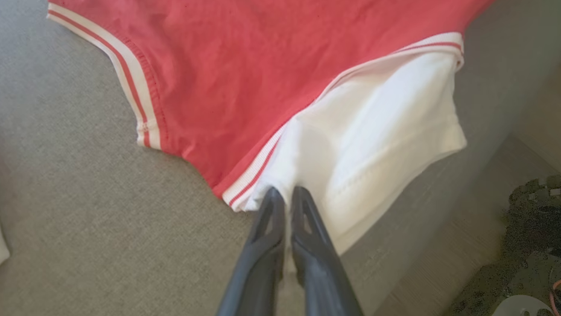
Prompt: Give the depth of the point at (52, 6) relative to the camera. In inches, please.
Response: 8.7 inches.

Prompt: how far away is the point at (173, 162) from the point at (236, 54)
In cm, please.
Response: 8.8 centimeters.

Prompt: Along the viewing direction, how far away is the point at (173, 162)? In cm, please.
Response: 19.3 centimeters.

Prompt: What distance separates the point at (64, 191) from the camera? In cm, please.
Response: 18.5 centimeters.

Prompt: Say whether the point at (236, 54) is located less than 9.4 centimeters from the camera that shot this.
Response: No.

